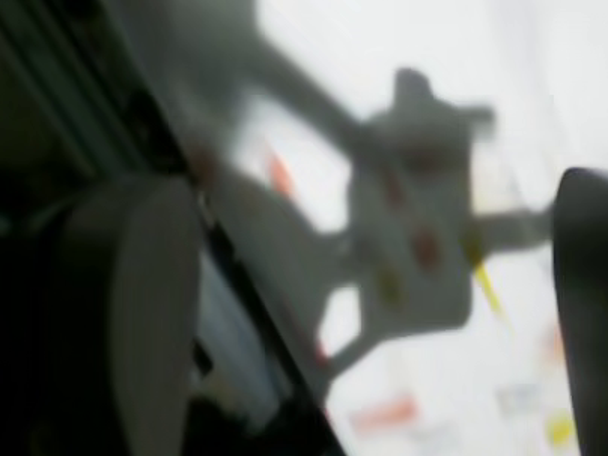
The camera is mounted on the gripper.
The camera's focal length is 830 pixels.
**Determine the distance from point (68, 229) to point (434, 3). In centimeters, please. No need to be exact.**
~14 centimeters.

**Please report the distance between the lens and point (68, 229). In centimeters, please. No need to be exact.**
~9 centimeters.

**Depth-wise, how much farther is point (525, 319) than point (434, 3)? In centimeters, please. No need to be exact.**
~4 centimeters.

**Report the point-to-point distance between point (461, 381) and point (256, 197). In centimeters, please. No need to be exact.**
~9 centimeters.

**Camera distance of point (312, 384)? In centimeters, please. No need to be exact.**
~23 centimeters.

